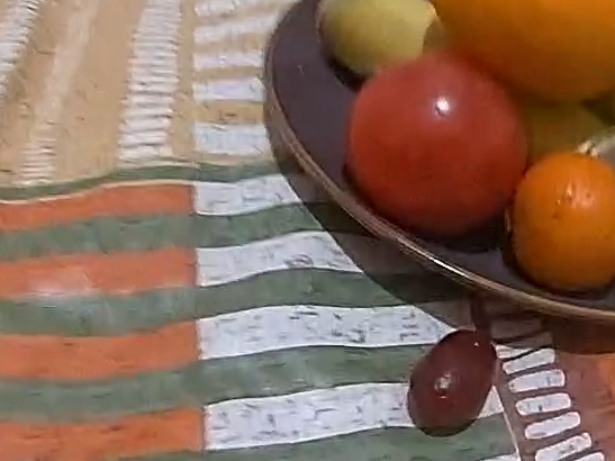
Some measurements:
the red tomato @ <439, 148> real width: 4.7 cm
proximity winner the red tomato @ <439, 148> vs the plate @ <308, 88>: the red tomato
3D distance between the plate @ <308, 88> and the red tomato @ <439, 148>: 6.9 cm
